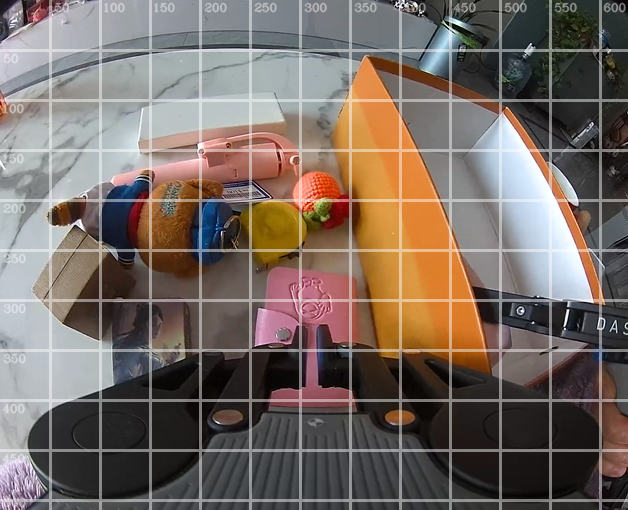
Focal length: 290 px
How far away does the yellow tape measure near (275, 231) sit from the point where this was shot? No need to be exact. From where the picture was taken, the yellow tape measure near (275, 231) is about 23 centimeters away.
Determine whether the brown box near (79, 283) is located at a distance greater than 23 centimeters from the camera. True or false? false
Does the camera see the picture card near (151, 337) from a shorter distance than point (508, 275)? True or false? true
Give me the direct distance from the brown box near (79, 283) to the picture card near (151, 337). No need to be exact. The distance separating the brown box near (79, 283) and the picture card near (151, 337) is roughly 6 centimeters.
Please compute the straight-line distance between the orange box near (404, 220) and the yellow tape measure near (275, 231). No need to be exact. The Euclidean distance from the orange box near (404, 220) to the yellow tape measure near (275, 231) measures 10 centimeters.
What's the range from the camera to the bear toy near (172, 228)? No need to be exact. Looking through the camera, the bear toy near (172, 228) is about 18 centimeters away.
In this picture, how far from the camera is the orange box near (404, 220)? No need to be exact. The orange box near (404, 220) is at a depth of 19 centimeters.
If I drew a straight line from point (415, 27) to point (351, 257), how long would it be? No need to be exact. The estimated distance from point (351, 257) to point (415, 27) is 182 centimeters.
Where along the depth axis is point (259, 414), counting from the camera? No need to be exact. The depth at point (259, 414) is 6 centimeters.
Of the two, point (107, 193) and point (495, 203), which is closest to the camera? Of point (107, 193) and point (495, 203), the shallower in depth is point (107, 193).
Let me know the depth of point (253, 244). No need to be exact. Point (253, 244) sits 22 centimeters from the camera.
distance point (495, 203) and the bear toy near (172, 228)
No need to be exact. The distance separating point (495, 203) and the bear toy near (172, 228) is roughly 37 centimeters.
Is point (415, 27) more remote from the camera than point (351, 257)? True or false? true
